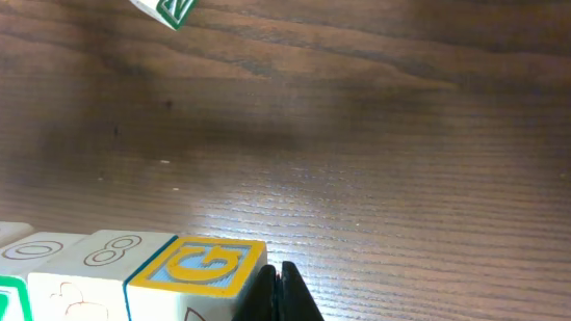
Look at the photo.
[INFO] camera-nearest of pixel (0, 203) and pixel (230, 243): Pixel (230, 243)
